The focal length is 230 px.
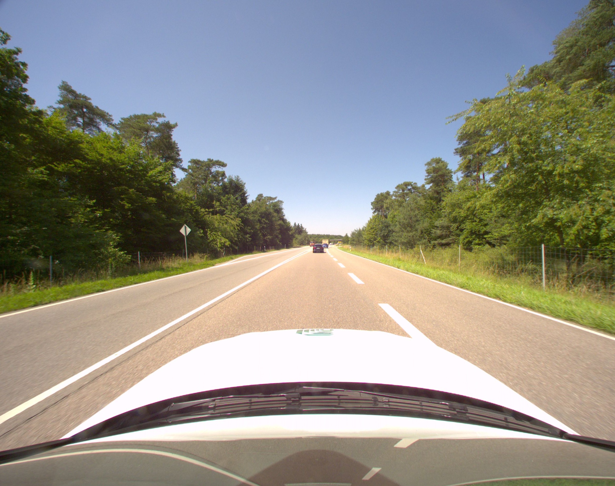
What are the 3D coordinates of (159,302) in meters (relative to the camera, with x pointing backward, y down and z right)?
(-5.98, 1.56, -3.96)

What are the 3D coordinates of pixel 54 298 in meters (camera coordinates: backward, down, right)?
(-6.24, 1.53, -6.99)

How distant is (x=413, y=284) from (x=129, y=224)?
20.3 meters

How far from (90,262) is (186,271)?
6045mm

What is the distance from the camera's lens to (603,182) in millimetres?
7924

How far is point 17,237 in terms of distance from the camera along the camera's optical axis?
10.8 meters

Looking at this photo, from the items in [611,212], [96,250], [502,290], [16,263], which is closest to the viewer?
[502,290]

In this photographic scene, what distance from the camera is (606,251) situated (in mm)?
7794

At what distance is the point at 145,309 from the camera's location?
5.44 metres

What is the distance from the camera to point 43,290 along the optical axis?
7.67 meters

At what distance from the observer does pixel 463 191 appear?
107ft

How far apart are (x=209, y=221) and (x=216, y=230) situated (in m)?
1.86

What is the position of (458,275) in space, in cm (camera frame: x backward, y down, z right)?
(-992, 143, 632)

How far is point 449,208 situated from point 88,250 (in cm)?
3839

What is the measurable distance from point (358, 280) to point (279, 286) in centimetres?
328

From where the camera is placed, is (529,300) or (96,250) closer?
(529,300)

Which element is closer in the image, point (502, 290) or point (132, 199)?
point (502, 290)

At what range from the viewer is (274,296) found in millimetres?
6588

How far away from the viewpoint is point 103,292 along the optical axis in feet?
23.7

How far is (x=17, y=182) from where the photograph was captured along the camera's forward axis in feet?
33.1

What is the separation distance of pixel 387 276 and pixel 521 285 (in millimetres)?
4620

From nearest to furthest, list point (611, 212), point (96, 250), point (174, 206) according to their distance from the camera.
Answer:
point (611, 212) < point (96, 250) < point (174, 206)

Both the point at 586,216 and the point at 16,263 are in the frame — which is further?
the point at 16,263
